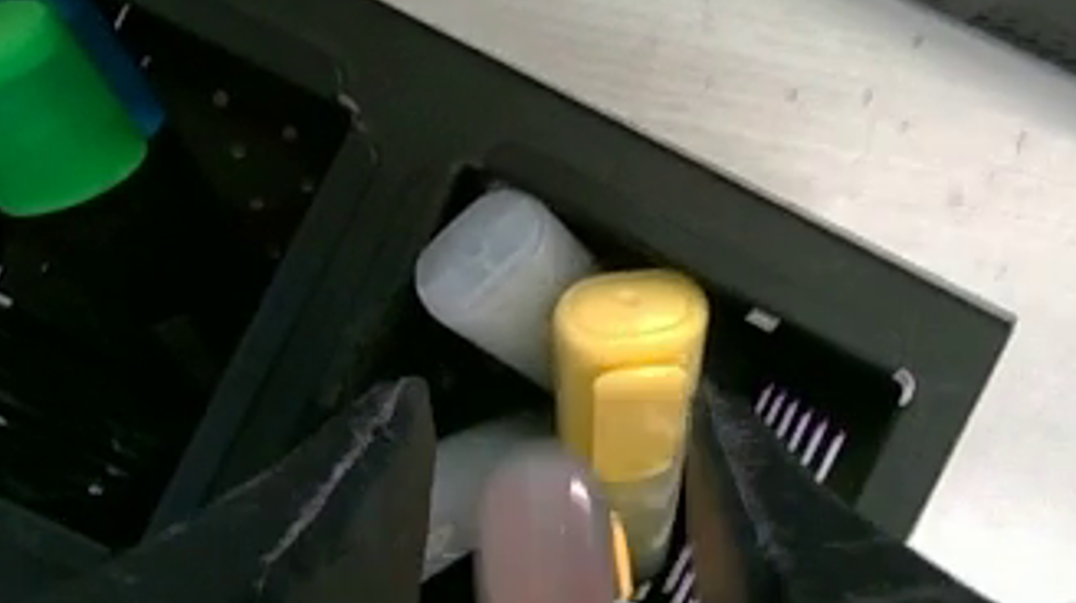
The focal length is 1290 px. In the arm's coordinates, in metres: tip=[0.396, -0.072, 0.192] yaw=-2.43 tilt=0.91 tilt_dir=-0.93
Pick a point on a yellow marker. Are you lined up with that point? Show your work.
Yellow marker: pixel (628, 365)
Going straight down, the gripper lands at: (542, 386)
Error right in the picture ≈ 0.012 m
Error up in the picture ≈ 0.004 m
Picture right, in the arm's axes = (cos(yaw), sin(yaw)) = (cos(-2.43), sin(-2.43)) = (-0.757, -0.653)
Picture up, in the arm's axes = (-sin(yaw), cos(yaw)) = (0.653, -0.757)
Move = error right * picture right + error up * picture up = 0.012 * (-0.757, -0.653) + 0.004 * (0.653, -0.757) = (-0.006, -0.011) m
Goal = tip + move = (0.396, -0.072) + (-0.006, -0.011) = (0.390, -0.083) m
Distance to move = sqrt((-0.006)^2 + (-0.011)^2) = 0.013 m
Lined up (within 0.02 m)? 0.013 < 0.02, so yes
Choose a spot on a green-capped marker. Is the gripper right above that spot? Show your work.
Green-capped marker: pixel (24, 96)
Going straight down, the gripper lands at: (542, 386)
Error right in the picture ≈ -0.081 m
Error up in the picture ≈ 0.046 m
Picture right, in the arm's axes = (cos(yaw), sin(yaw)) = (cos(-2.43), sin(-2.43)) = (-0.757, -0.653)
Picture up, in the arm's axes = (-sin(yaw), cos(yaw)) = (0.653, -0.757)
Move = error right * picture right + error up * picture up = -0.081 * (-0.757, -0.653) + 0.046 * (0.653, -0.757) = (0.091, 0.018) m
Goal = tip + move = (0.396, -0.072) + (0.091, 0.018) = (0.487, -0.054) m
Distance to move = sqrt(0.091^2 + 0.018^2) = 0.093 m
Lined up (within 0.02 m)? 0.093 >= 0.02, so no
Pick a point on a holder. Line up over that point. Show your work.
Holder: pixel (398, 96)
Going straight down, the gripper lands at: (542, 386)
Error right in the picture ≈ -0.022 m
Error up in the picture ≈ 0.044 m
Picture right, in the arm's axes = (cos(yaw), sin(yaw)) = (cos(-2.43), sin(-2.43)) = (-0.757, -0.653)
Picture up, in the arm's axes = (-sin(yaw), cos(yaw)) = (0.653, -0.757)
Move = error right * picture right + error up * picture up = -0.022 * (-0.757, -0.653) + 0.044 * (0.653, -0.757) = (0.045, -0.019) m
Goal = tip + move = (0.396, -0.072) + (0.045, -0.019) = (0.441, -0.091) m
Distance to move = sqrt(0.045^2 + (-0.019)^2) = 0.049 m
Already lined up (within 0.02 m)? 0.049 >= 0.02, so no
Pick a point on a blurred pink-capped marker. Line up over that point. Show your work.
Blurred pink-capped marker: pixel (542, 581)
Going straight down, the gripper lands at: (542, 386)
Error right in the picture ≈ 0.000 m
Error up in the picture ≈ -0.029 m
Picture right, in the arm's axes = (cos(yaw), sin(yaw)) = (cos(-2.43), sin(-2.43)) = (-0.757, -0.653)
Picture up, in the arm's axes = (-sin(yaw), cos(yaw)) = (0.653, -0.757)
Move = error right * picture right + error up * picture up = 0.000 * (-0.757, -0.653) + (-0.029) * (0.653, -0.757) = (-0.019, 0.022) m
Goal = tip + move = (0.396, -0.072) + (-0.019, 0.022) = (0.377, -0.050) m
Distance to move = sqrt((-0.019)^2 + 0.022^2) = 0.029 m
Already lined up (within 0.02 m)? 0.029 >= 0.02, so no
